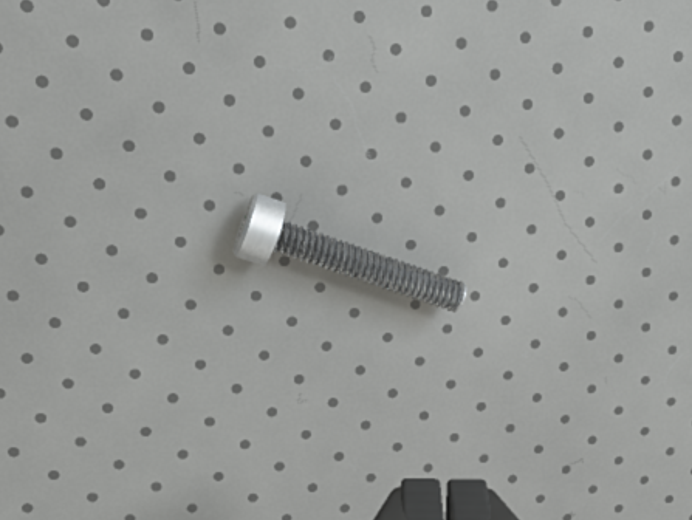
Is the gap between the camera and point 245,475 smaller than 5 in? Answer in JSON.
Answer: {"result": false}
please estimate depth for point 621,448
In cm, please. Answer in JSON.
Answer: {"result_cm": 22.7}
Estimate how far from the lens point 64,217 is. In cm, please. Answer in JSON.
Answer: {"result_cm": 19.1}
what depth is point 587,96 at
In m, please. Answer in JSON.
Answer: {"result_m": 0.199}
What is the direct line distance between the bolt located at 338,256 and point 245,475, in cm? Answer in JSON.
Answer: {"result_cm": 6.6}
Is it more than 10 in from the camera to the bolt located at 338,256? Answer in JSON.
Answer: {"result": false}
